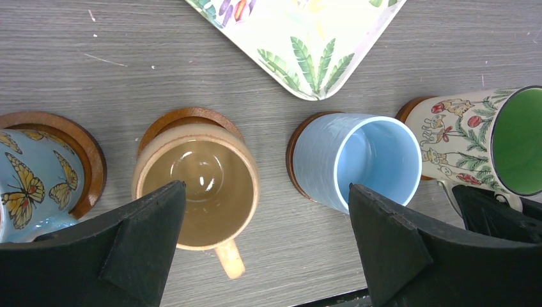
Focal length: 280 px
**Question:** Along the gripper's forward direction, how far do the fingertips have left to the round orange-brown wooden coaster @ (44,121)? Roughly is fine.
**Answer:** 4 in

**Question:** left or right of the gripper, the tan ceramic mug @ (194,153)?
**Answer:** left

**Question:** lateral delta fingertips to the round orange-brown wooden coaster @ (44,121)
Roughly is fine.
**Answer:** 8 in to the left

**Question:** I'm aiming for the light blue ribbed mug @ (373,156): left or right from here?
**Answer:** right

**Question:** How far must you still advance to be level with the light blue ribbed mug @ (373,156)? Roughly is fine.
**Answer:** 5 in

